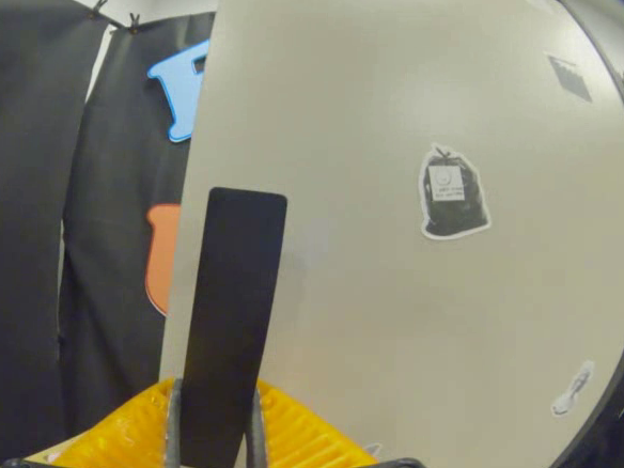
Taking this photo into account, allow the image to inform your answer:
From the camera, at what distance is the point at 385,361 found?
16.9 centimetres

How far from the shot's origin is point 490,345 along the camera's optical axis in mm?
163

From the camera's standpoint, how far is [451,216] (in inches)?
6.86

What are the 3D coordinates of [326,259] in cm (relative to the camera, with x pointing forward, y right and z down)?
(18.0, 0.8, 1.5)

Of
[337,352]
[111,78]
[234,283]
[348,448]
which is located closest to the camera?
[348,448]

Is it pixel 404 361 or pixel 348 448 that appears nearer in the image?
pixel 348 448

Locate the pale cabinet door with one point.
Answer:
[432,340]

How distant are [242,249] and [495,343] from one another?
150mm

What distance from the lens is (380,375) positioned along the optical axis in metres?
0.168

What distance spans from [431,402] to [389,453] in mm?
43

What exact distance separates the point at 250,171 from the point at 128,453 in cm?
16.6

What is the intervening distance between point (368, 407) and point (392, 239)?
10.4cm

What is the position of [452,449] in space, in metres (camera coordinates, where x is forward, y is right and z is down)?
(0.154, 0.099, 0.139)

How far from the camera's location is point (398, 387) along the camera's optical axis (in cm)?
16.6

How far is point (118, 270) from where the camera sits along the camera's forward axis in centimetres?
71.0

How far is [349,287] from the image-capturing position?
0.580ft

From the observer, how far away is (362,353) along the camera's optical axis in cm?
17.1

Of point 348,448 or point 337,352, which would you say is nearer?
point 348,448

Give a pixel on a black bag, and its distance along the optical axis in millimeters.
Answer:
(450,195), 176 millimeters

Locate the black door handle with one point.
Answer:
[230, 318]
